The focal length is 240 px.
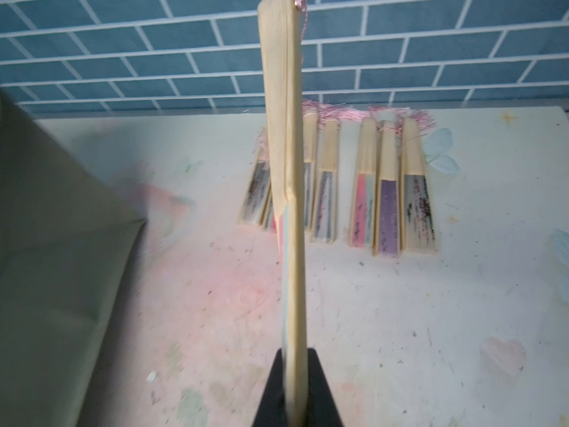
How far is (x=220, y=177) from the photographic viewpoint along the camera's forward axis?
1.317ft

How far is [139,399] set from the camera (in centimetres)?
27.3

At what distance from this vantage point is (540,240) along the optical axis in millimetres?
286

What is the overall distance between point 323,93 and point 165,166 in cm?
30.5

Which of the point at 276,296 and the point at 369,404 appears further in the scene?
the point at 276,296

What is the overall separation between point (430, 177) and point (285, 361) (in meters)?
0.357

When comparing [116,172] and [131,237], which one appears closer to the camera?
[131,237]

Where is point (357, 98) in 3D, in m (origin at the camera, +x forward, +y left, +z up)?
(0.424, -0.130, 0.189)

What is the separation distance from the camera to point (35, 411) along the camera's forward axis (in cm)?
21.7

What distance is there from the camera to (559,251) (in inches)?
10.94

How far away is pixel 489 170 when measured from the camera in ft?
1.111

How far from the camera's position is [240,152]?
42.1cm

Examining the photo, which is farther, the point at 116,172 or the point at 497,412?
the point at 116,172

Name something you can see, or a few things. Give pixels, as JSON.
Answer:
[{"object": "held fan", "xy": [286, 185]}]

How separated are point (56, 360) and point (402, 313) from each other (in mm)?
365

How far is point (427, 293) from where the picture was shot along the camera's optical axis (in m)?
0.277

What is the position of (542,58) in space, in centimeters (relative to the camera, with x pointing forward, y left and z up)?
(32.8, -35.7, 20.0)

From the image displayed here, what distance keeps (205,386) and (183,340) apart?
0.185ft
